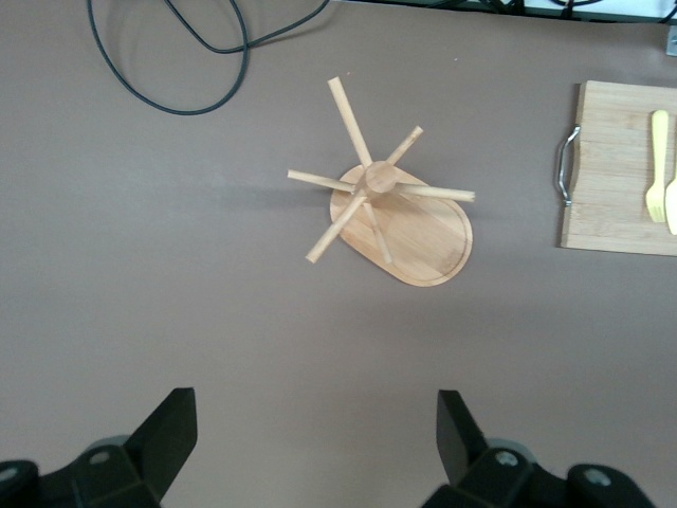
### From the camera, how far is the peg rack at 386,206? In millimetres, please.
Estimated at 591 millimetres.

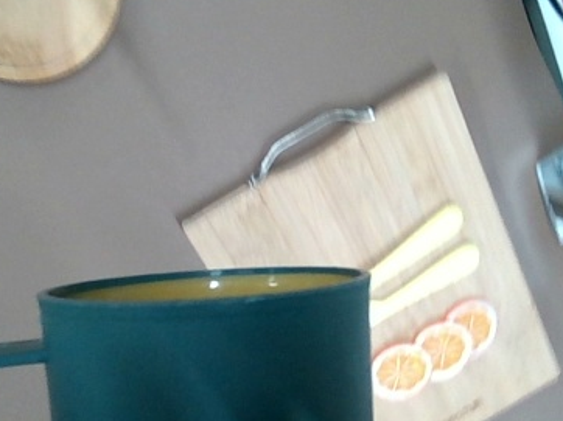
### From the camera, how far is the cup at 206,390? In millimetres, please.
Estimated at 109 millimetres.

